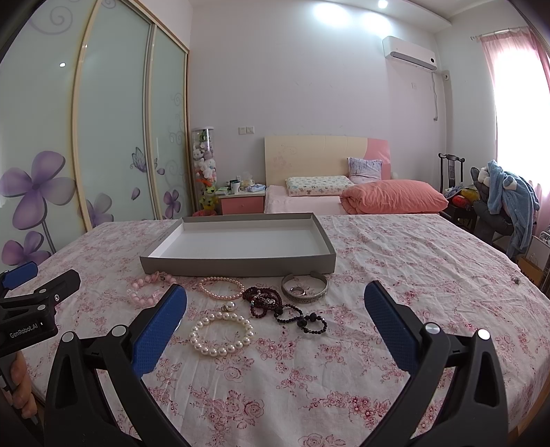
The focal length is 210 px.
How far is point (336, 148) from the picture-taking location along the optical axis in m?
2.24

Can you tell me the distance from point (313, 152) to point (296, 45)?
138.0cm

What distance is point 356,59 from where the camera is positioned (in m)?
1.90

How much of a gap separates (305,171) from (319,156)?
23.5cm

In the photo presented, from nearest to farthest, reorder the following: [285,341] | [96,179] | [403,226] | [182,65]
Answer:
1. [285,341]
2. [403,226]
3. [96,179]
4. [182,65]

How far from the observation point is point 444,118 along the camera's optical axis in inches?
82.47

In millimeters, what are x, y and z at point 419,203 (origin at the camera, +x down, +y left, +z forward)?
(-127, -941, 1161)

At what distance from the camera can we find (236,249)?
41.2cm

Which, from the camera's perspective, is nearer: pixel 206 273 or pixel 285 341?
pixel 285 341

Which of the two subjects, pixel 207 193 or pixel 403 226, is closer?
pixel 403 226

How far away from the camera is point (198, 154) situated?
6.926 feet

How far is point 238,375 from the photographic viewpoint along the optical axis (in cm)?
16.4

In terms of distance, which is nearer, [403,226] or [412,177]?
[403,226]

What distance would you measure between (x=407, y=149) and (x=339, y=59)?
1412 millimetres

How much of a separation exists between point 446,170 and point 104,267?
3046 mm

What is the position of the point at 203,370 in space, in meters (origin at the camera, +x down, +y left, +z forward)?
(0.146, 0.071, 0.167)

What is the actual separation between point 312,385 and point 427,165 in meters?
3.16

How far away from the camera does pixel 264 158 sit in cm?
232.6

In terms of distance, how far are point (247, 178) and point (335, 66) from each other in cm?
172.1

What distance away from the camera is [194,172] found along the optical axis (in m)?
2.37

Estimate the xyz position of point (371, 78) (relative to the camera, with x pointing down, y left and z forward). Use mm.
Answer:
(-1775, -1178, 1979)

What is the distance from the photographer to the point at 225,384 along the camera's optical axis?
0.504 feet

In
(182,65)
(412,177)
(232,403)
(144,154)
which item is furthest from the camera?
(412,177)
